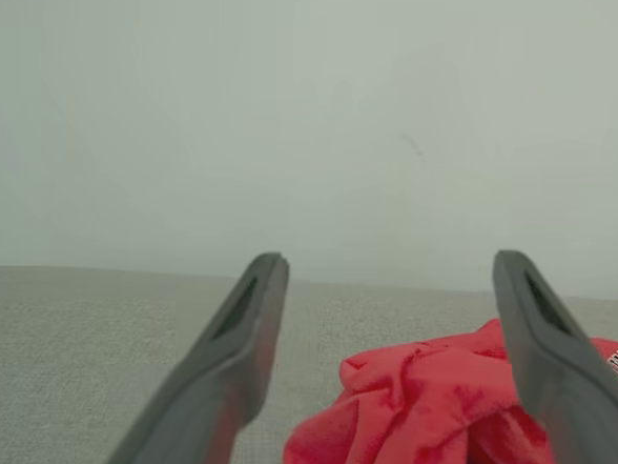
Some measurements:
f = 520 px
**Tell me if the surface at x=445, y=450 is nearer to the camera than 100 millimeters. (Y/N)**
N

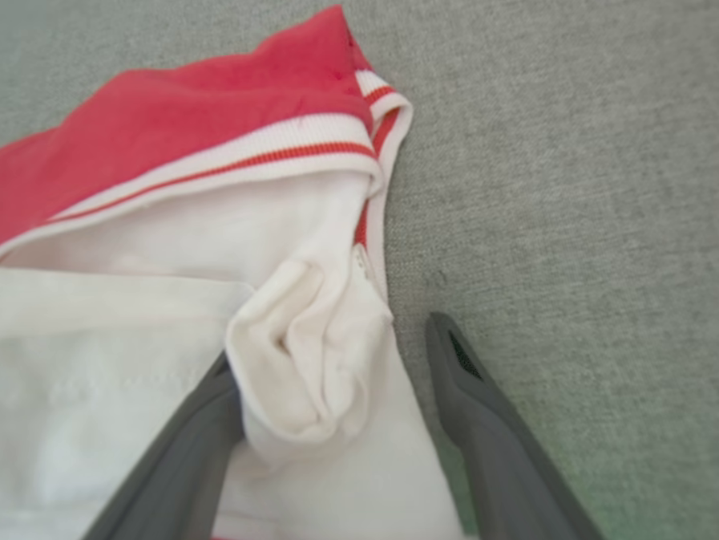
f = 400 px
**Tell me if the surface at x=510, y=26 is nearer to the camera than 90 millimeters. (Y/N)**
N

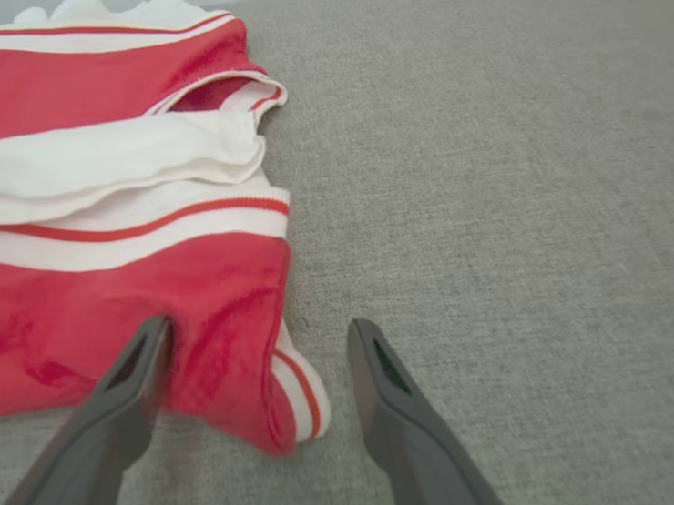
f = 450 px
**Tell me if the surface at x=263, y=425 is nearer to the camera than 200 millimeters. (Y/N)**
Y

